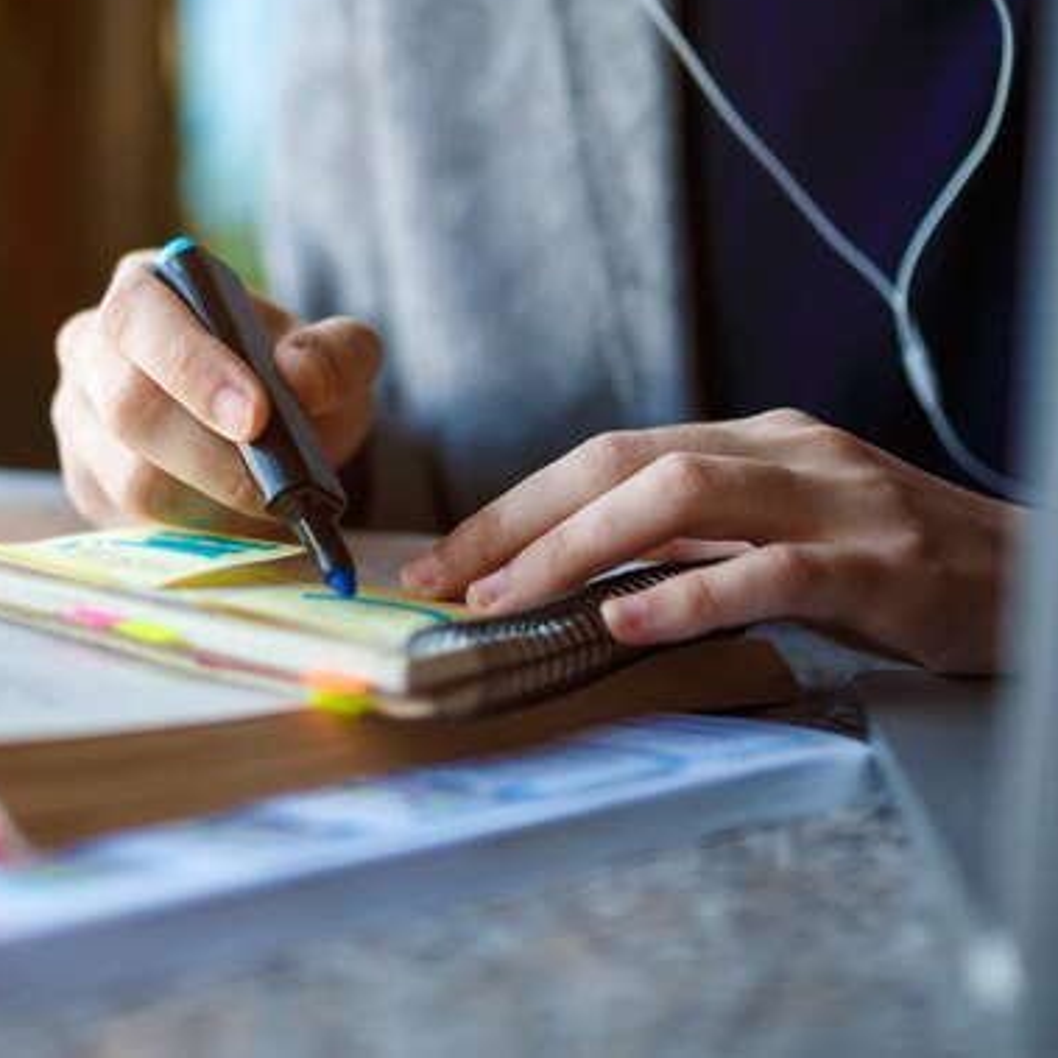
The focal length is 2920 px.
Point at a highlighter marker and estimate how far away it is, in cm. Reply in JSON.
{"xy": [286, 425], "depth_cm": 81.1}
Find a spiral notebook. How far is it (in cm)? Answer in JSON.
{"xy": [286, 618], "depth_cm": 69.0}
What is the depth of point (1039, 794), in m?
0.51
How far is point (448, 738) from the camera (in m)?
0.66
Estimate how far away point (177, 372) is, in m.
0.83
